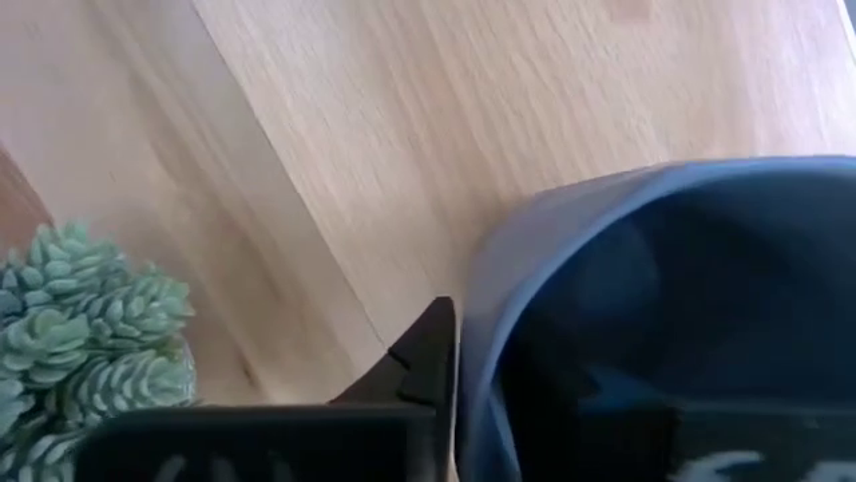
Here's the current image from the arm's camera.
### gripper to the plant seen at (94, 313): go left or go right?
Left.

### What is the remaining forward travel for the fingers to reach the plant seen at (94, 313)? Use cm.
Approximately 0.7cm.

